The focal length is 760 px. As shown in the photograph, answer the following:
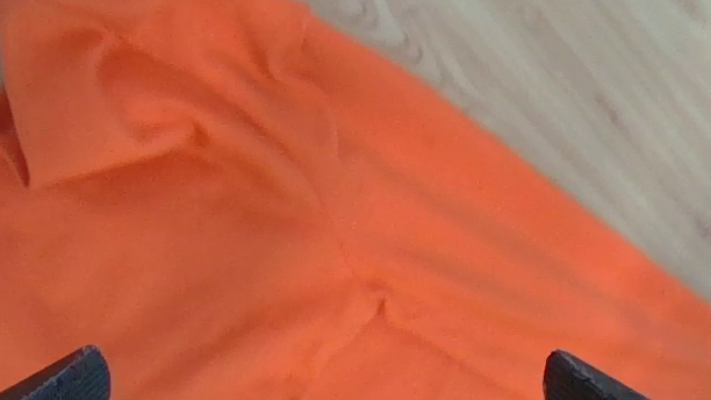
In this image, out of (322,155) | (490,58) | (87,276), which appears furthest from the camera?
(490,58)

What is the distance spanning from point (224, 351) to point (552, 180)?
20.7cm

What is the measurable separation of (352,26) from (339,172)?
6.4 centimetres

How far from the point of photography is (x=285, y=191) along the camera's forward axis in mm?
323

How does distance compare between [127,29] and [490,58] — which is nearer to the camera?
[127,29]

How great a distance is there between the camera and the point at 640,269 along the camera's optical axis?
1.548ft

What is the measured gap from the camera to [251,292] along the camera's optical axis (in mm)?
317

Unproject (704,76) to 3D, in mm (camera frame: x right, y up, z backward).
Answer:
(219, 77, -490)

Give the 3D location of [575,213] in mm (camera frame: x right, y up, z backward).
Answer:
(124, -8, -432)

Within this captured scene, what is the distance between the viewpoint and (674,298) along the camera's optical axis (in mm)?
497

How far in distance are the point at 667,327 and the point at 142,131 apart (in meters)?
0.375

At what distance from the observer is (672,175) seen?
48.1 centimetres

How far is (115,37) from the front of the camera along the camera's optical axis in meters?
0.267

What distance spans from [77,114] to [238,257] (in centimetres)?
9.0

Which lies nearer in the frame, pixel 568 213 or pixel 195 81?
pixel 195 81

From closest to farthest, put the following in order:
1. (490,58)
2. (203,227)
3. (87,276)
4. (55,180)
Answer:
(55,180) → (87,276) → (203,227) → (490,58)

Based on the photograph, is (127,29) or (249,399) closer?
(127,29)

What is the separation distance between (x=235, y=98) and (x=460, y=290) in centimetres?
15.7

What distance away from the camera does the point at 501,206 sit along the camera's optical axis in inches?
15.63

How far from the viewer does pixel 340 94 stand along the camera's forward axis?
33.4cm

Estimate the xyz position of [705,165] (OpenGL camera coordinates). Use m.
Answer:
(0.228, 0.022, -0.502)

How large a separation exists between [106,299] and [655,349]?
36.3 cm

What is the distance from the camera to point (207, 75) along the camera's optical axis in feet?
0.961
